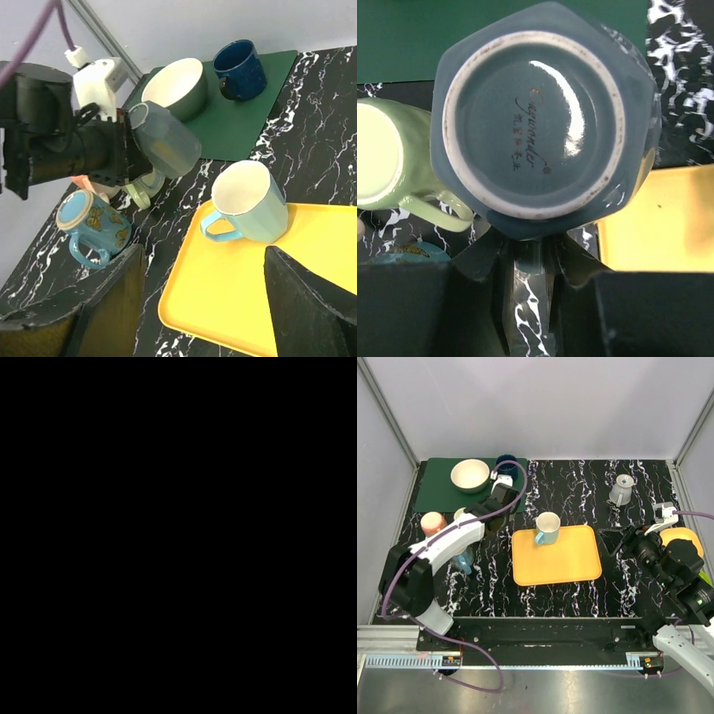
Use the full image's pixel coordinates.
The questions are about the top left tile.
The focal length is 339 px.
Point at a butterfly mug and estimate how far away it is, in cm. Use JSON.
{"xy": [93, 226], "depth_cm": 58.1}
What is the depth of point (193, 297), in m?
0.508
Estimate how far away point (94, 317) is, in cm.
8.1
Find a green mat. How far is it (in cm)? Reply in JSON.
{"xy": [247, 120], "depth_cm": 66.0}
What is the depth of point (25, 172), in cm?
34.0
